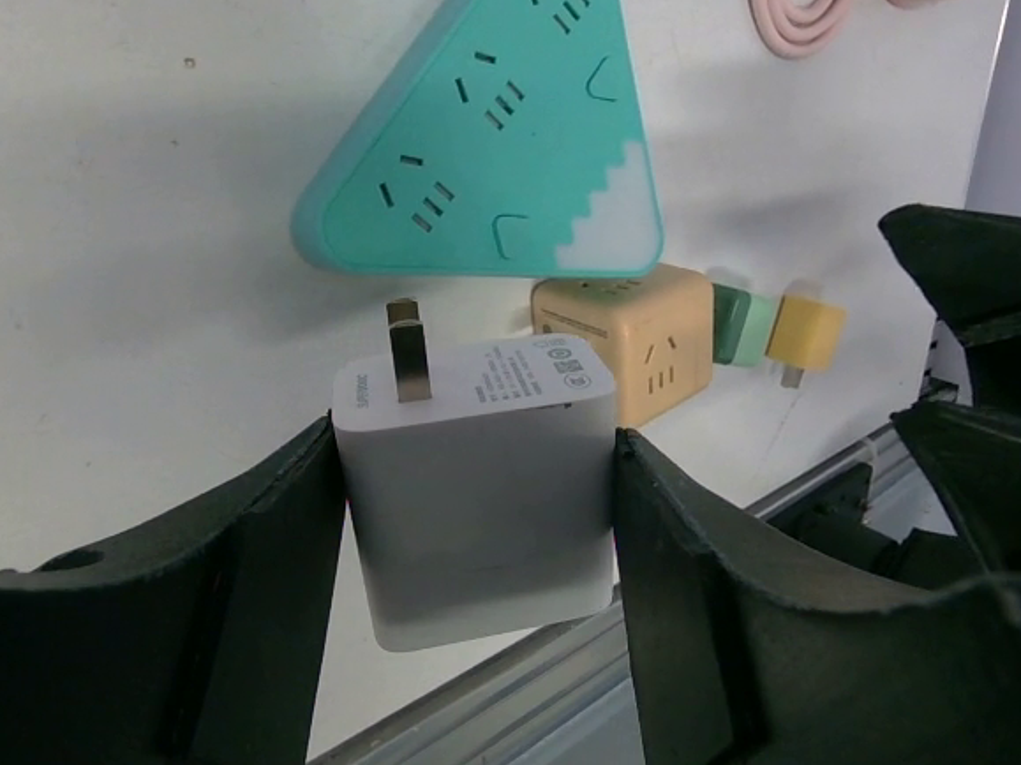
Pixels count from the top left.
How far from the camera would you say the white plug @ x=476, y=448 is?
Estimated at 5.0 inches.

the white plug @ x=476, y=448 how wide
2.0 inches

